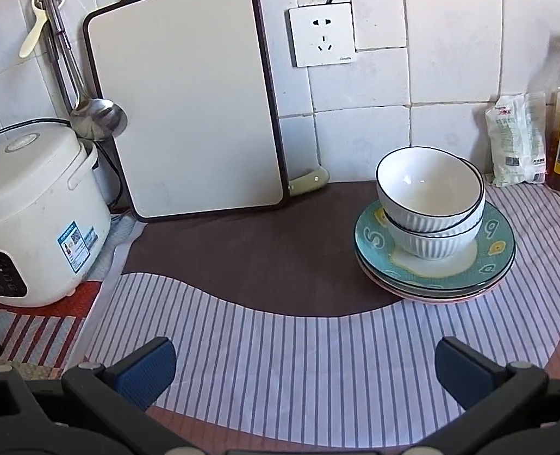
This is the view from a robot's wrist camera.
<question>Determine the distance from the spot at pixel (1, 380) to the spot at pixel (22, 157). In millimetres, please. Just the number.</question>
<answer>584</answer>
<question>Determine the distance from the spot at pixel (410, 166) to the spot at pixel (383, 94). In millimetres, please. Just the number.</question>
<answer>179</answer>
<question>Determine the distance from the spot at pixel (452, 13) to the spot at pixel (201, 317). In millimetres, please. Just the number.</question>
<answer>551</answer>
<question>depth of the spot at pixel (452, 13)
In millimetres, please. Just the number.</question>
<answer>487</answer>
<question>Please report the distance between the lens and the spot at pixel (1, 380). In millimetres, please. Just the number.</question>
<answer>75</answer>
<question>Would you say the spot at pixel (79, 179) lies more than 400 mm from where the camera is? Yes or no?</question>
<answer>yes</answer>
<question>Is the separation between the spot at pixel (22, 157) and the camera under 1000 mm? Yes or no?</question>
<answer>yes</answer>
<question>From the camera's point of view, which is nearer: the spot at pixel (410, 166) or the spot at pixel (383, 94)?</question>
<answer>spot at pixel (410, 166)</answer>
